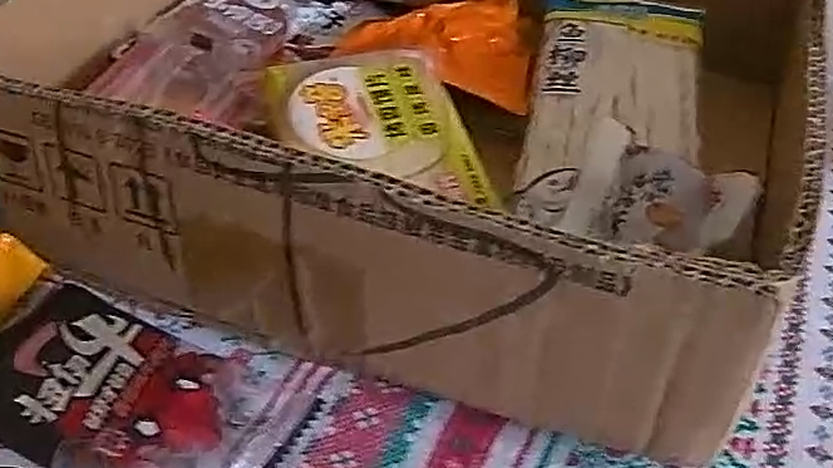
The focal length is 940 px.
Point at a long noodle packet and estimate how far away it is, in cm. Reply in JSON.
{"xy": [622, 59], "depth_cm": 34.0}
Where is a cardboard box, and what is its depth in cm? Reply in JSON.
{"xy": [622, 348], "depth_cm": 20.6}
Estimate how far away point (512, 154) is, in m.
0.33
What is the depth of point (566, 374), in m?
0.22
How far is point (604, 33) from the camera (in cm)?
35.4
